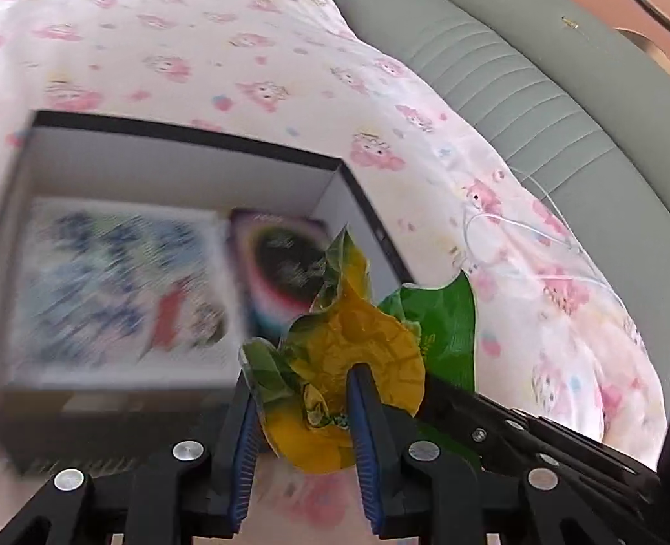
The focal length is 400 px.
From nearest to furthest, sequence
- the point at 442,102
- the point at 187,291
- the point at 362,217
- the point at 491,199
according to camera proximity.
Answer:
1. the point at 187,291
2. the point at 362,217
3. the point at 491,199
4. the point at 442,102

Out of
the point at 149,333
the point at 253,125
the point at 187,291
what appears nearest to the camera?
the point at 149,333

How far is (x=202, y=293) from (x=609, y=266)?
60.4 cm

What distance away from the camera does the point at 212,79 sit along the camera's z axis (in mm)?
549

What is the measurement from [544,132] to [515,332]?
16.73 inches

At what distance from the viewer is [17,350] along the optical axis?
0.184m

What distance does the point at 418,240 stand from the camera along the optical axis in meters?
0.468

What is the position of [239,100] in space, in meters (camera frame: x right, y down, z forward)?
(-0.137, -0.254, 0.534)

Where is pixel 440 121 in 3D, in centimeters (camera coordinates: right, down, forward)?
(21.2, -29.5, 72.3)

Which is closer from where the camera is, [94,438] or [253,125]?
[94,438]

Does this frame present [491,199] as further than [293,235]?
Yes

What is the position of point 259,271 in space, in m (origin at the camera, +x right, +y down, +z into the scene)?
(-0.063, -0.001, 0.327)

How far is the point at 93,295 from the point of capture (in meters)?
0.235

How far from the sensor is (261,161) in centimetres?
35.5

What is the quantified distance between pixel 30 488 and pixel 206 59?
2.147 feet

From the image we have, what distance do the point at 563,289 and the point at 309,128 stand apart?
43.8 cm

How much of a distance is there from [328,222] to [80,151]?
25.1 cm

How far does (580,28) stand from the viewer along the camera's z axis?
24.05 inches

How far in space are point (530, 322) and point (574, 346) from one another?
0.093m

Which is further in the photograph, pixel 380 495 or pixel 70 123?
pixel 70 123

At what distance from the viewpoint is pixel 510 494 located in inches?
2.61

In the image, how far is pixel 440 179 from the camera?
1.944 feet

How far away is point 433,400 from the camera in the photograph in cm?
14.0
